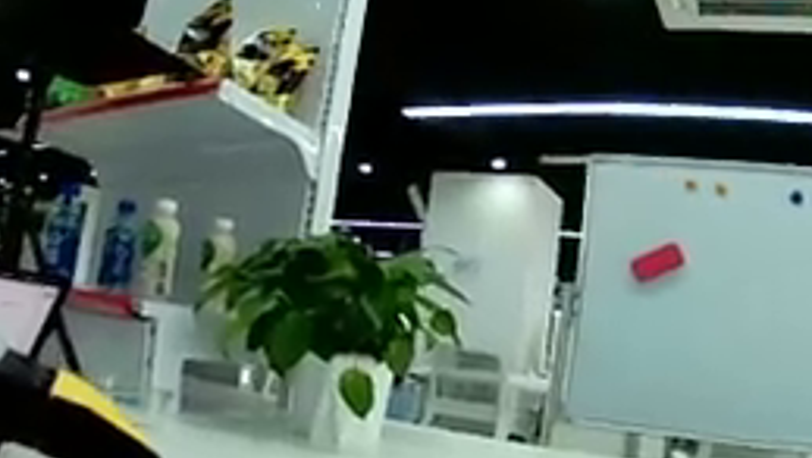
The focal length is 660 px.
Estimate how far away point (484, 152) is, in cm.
565.7
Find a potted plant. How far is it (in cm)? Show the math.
Location: (340, 315)
Edge pixels: (277, 370), (424, 259)
Size in the image = √((424 - 277)² + (370 - 259)²) = 184 px
Real size ≈ 25.8 cm
Distance = focal length × real size / size in the image = 660 × 25.8 / 184 = 92.5 cm
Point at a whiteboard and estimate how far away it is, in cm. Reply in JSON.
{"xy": [804, 324], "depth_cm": 116.0}
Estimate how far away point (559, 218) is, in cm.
526.5
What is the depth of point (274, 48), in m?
1.167
